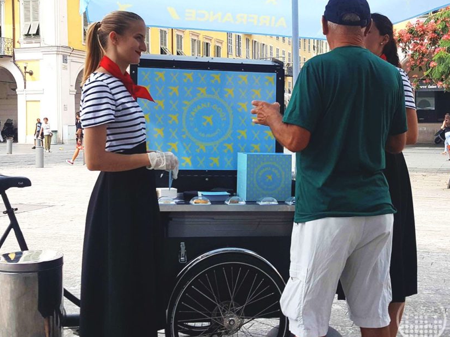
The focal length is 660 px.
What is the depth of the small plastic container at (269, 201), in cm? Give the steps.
Endpoints: (256, 201), (278, 201)
Physical span ~ 11.8 cm
Apparent span = 278 - 256 = 22 px
Depth = focal length * physical span / apparent span = 660 * 11.8 / 22 = 354.0 cm
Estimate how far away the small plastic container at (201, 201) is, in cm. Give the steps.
Endpoints: (189, 201), (210, 202)
Physical span ~ 11.7 cm
Apparent span = sqrt((210 - 189)**2 + (202 - 201)**2) = 21 px
Depth = focal length * physical span / apparent span = 660 * 11.7 / 21 = 367.7 cm
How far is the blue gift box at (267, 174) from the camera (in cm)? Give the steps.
Endpoints: (237, 177), (291, 177)
Physical span ~ 31.2 cm
Apparent span = 291 - 237 = 54 px
Depth = focal length * physical span / apparent span = 660 * 31.2 / 54 = 381.3 cm
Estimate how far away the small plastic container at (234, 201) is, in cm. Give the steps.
Endpoints: (224, 202), (245, 202)
Physical span ~ 11.4 cm
Apparent span = 245 - 224 = 21 px
Depth = focal length * physical span / apparent span = 660 * 11.4 / 21 = 358.3 cm
